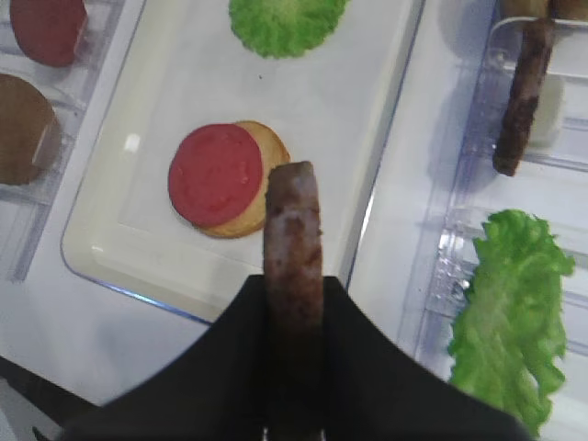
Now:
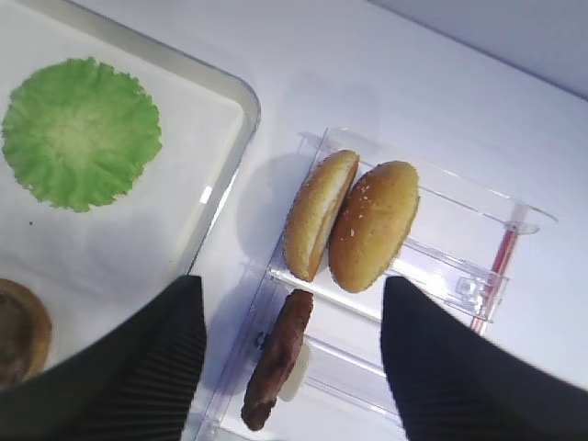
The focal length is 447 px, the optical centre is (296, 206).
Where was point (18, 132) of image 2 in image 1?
[241, 10]
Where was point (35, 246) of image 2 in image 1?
[266, 94]
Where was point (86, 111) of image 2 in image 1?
out of view
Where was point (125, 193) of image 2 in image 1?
[332, 32]
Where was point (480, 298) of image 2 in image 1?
out of view
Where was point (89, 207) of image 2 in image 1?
[304, 51]
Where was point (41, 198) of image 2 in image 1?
[266, 55]
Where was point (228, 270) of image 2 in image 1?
[443, 74]
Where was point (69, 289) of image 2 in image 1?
[299, 122]
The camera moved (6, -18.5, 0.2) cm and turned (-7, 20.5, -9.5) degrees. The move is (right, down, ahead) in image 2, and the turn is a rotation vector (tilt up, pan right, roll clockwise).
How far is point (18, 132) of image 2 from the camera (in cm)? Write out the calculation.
Same point in image 1: (241, 10)
Lens distortion: small
With the camera's turn undone = (241, 10) rotated by (7, -20.5, 9.5) degrees = (100, -108)
Parallax in y = -108 − 132 = -240 px
Pixels from centre = -108 − 206 = -314 px
Depth = (focal length × move down − pixels from centre × move ahead) / parallax = (447 × (-18.5) − (-314) × 0.2) / (-240) = (-8269.5 − (-62.8)) / (-240) = -8206.7 / (-240) = 34.2 cm
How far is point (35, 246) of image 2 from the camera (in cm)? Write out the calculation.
Same point in image 1: (266, 94)
Lens distortion: small
With the camera's turn undone = (266, 94) rotated by (7, -20.5, 9.5) degrees = (117, 2)
Parallax in y = 2 − 246 = -244 px
Pixels from centre = 2 − 206 = -204 px
Depth = (focal length × move down − pixels from centre × move ahead) / parallax = (447 × (-18.5) − (-204) × 0.2) / (-244) = (-8269.5 − (-40.8)) / (-244) = -8228.7 / (-244) = 33.7 cm
